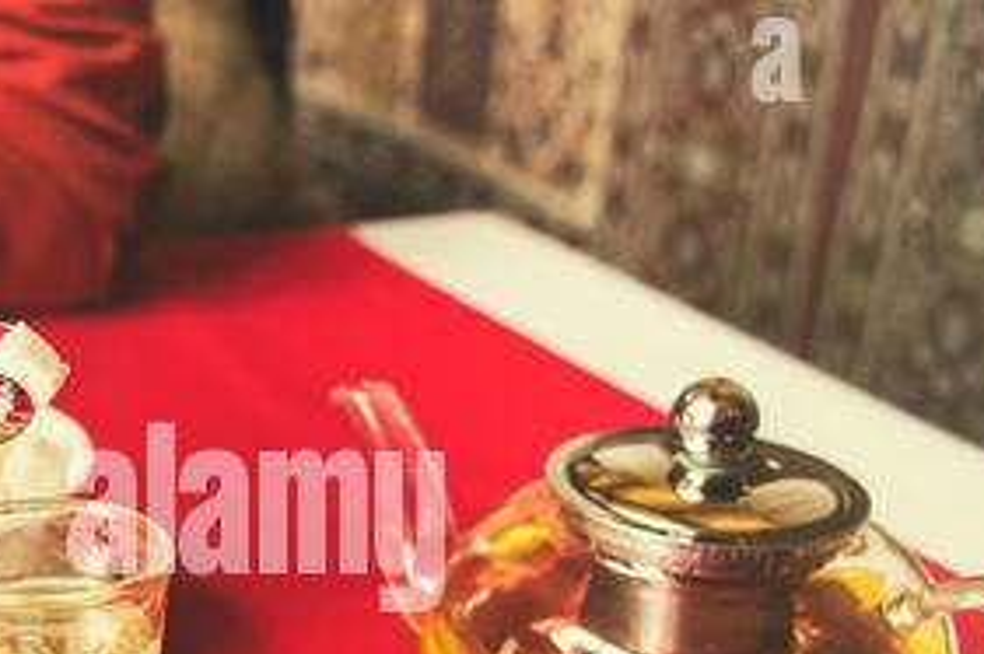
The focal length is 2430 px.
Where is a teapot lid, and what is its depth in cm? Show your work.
Location: (705, 494)
Opposite edges: (548, 470), (866, 515)
Apparent span = √((866 - 548)² + (515 - 470)²) = 321 px
True span ≈ 8.3 cm
Depth = focal length × true span / apparent span = 2430 × 8.3 / 321 = 62.8 cm
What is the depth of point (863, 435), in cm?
93.1
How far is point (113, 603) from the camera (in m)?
0.603
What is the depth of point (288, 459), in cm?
89.9
